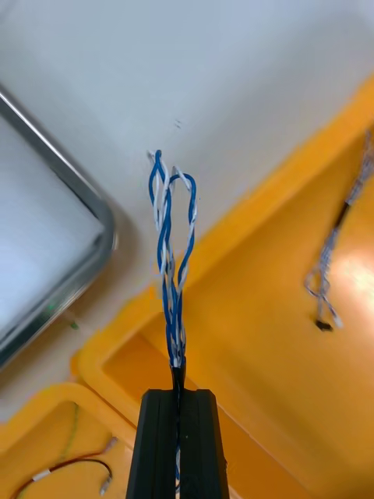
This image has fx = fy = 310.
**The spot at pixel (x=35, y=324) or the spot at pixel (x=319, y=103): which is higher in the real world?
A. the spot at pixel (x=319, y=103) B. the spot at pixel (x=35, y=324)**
B

